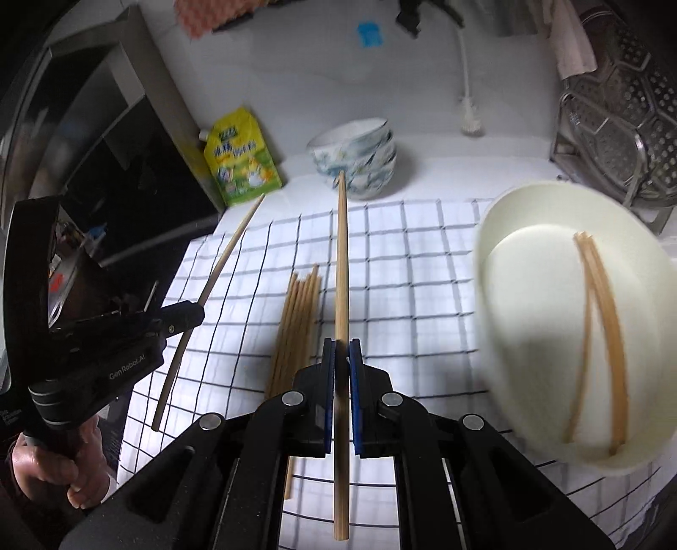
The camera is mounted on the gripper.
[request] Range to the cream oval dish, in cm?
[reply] The cream oval dish lies at roughly 23.0cm from the camera.
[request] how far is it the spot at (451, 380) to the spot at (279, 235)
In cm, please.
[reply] The real-world distance between the spot at (451, 380) and the spot at (279, 235) is approximately 28.7cm.
